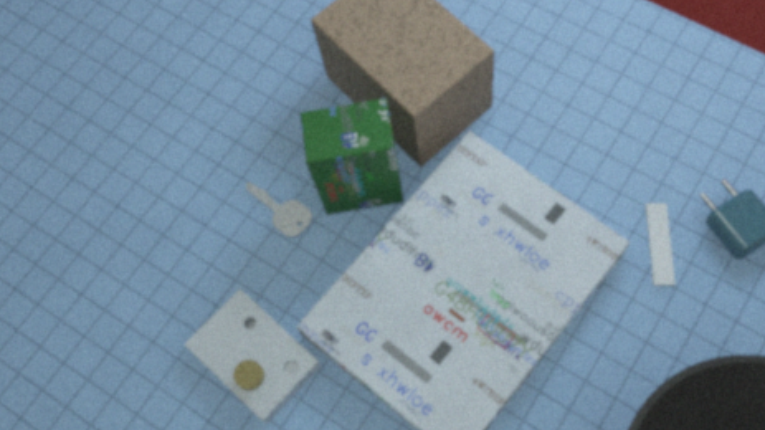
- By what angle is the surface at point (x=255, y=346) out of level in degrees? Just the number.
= 0
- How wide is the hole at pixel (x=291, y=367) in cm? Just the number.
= 1.0
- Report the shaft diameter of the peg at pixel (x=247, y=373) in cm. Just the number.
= 1.9
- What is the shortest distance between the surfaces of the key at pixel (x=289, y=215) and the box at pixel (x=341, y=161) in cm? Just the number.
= 1.1
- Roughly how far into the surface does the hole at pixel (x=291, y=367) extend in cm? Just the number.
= 0.4
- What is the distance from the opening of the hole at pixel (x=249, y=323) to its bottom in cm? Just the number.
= 1.1
